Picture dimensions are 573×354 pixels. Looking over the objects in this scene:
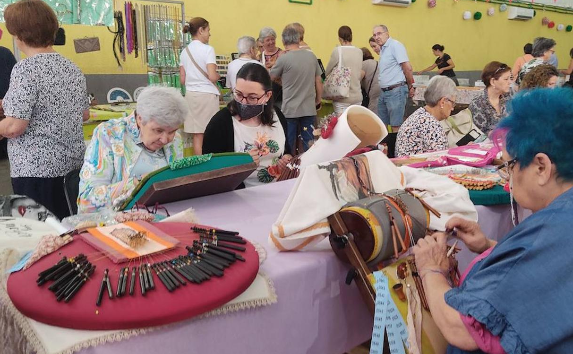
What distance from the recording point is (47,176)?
238 centimetres

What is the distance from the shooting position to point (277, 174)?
8.02ft

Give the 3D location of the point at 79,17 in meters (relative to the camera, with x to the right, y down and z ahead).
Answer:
(-1.82, -1.40, 4.14)

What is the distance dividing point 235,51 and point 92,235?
591 cm

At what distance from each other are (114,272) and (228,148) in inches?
59.4

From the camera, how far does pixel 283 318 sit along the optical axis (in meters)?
1.32

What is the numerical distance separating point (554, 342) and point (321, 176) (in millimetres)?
773

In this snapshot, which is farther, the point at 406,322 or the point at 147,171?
the point at 147,171

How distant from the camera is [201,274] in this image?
1.10m

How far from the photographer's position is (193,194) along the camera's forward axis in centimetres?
193

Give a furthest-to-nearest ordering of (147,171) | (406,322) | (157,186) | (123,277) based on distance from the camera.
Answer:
(147,171) → (157,186) → (406,322) → (123,277)

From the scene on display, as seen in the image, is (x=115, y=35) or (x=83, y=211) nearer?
(x=83, y=211)

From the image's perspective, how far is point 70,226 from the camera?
62.9 inches

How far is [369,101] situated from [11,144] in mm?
4985

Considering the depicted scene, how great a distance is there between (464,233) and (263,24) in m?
6.11

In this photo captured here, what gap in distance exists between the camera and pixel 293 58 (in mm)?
4868

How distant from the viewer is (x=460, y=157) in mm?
2645

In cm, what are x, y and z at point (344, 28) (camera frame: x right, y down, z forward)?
(68, -174, 550)

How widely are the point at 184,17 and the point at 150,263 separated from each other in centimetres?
495

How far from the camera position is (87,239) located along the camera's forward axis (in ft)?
4.05

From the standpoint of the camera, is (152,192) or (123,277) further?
(152,192)

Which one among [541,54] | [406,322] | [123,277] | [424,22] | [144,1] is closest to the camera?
[123,277]

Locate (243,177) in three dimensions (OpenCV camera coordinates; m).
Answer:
(-0.18, 0.00, 1.98)
